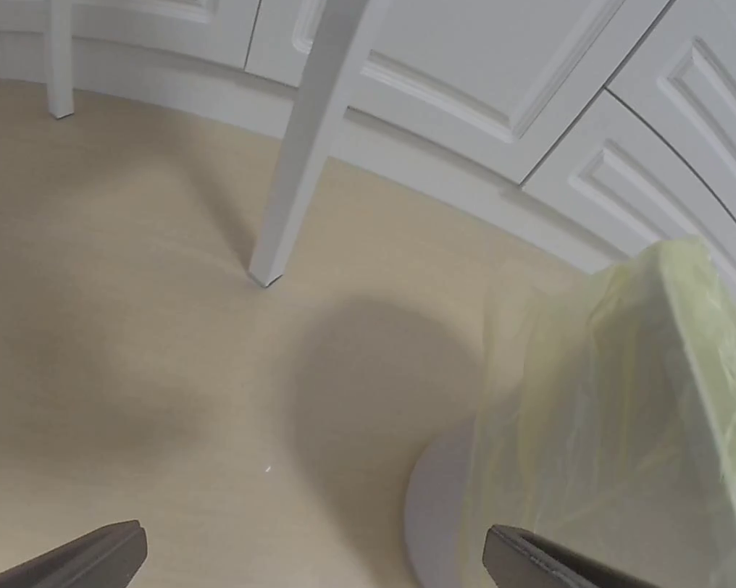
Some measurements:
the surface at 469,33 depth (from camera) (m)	0.383
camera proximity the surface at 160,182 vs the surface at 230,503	surface at 230,503
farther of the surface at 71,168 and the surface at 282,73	surface at 282,73
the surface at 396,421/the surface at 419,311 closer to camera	surface at 396,421
